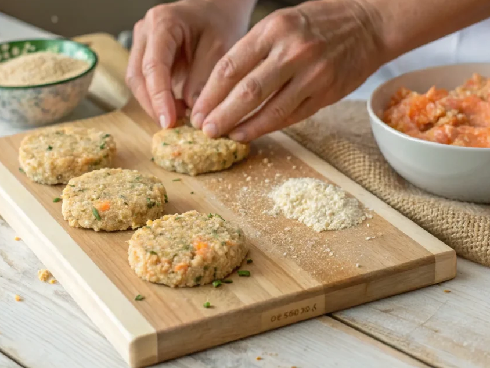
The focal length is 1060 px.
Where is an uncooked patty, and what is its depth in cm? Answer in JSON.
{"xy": [187, 249], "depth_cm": 65.9}
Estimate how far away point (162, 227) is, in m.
0.686
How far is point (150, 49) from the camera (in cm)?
83.0
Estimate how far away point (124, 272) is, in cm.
66.0
